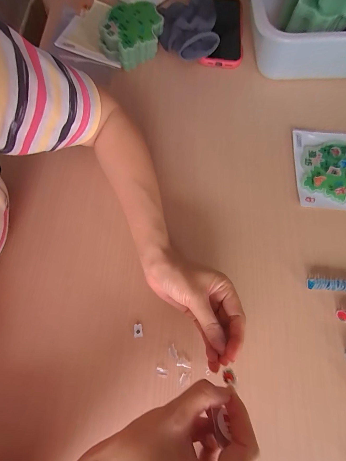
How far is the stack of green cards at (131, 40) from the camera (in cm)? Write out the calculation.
Endpoints: (131, 2), (131, 69)
Physical size ≈ 12.1 cm
Size in the image = 69 - 2 = 67 px
Focal length ≈ 210 px
Distance = focal length · physical size / size in the image = 210 · 12.1 / 67 = 37.9 cm
